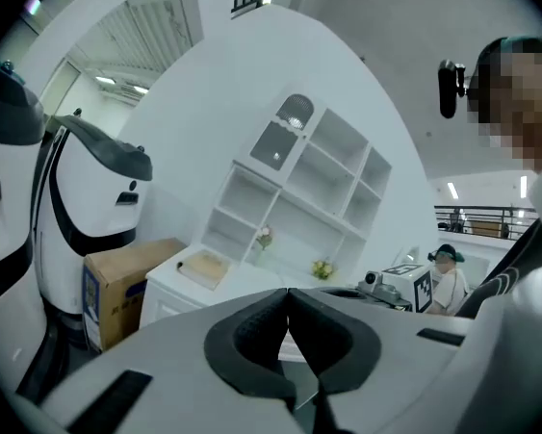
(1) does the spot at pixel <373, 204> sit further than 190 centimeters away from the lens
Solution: Nope
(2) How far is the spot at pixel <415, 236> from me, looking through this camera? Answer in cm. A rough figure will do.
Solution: Roughly 138 centimeters.
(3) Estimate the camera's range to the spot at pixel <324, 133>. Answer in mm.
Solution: It's roughly 1063 millimeters from the lens.
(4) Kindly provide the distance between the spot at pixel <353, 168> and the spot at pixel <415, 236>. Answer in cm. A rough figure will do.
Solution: Around 148 centimeters, point to point.
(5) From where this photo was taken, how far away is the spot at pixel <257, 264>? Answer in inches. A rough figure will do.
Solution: It's roughly 40 inches from the lens.
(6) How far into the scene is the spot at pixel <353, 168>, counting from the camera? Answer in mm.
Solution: 945 millimeters or so.
